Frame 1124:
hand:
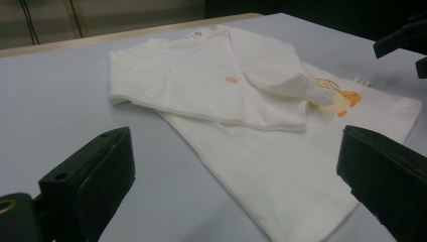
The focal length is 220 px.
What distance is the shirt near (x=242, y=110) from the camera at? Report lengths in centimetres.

24.3 cm.

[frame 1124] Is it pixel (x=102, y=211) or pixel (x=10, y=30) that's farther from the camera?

Pixel (x=10, y=30).

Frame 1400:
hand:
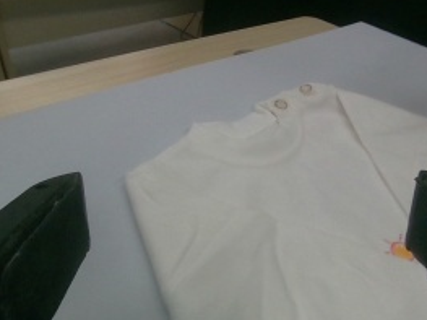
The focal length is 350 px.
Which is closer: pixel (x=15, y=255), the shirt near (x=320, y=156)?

Pixel (x=15, y=255).

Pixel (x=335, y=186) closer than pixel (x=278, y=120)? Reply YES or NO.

YES.

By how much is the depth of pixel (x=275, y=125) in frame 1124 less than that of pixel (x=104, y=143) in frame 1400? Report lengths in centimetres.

4.4 cm.

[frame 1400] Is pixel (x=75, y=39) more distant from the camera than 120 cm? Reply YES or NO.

YES.

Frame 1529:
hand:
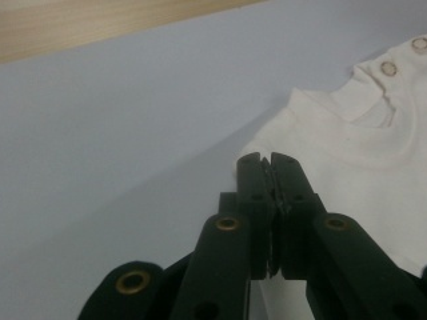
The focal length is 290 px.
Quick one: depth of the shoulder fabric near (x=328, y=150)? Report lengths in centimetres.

15.8 cm.

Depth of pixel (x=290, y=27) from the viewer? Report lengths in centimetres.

22.4 cm.

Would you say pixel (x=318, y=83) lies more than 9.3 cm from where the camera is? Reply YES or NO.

YES.

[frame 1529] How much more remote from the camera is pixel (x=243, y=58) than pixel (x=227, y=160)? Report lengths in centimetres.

4.7 cm.

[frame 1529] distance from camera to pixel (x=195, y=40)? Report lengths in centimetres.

19.7 cm.

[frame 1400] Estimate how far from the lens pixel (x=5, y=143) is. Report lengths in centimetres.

26.1 cm.

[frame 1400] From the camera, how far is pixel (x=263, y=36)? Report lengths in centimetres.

55.5 cm.

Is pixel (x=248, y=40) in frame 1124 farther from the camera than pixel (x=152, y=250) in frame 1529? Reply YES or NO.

YES.

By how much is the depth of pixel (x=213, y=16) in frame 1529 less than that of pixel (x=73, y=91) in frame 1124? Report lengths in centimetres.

3.8 cm.

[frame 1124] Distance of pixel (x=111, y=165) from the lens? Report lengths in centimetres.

7.2 cm.

